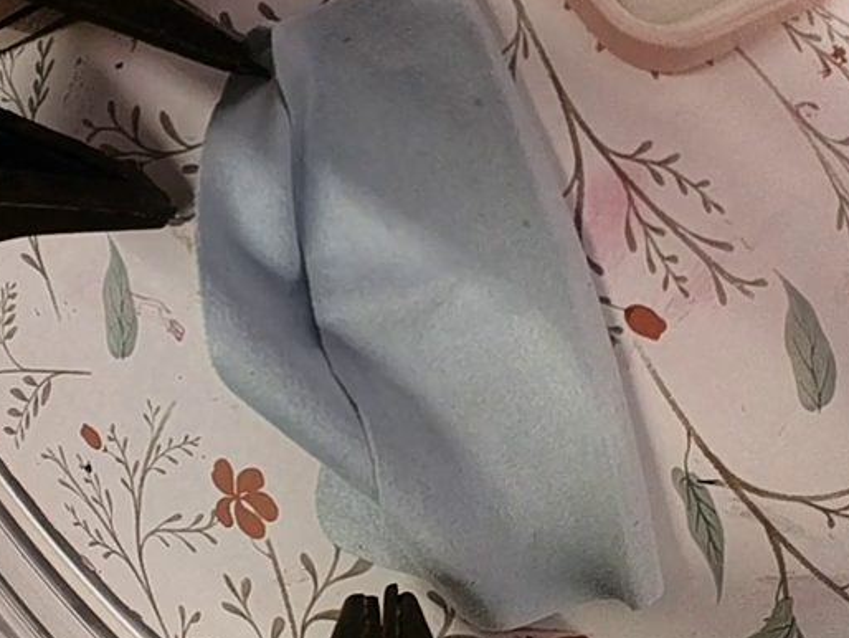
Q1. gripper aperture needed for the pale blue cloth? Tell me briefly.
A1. 0.075 metres or so.

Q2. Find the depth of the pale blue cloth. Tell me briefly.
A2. Depth: 0.107 metres.

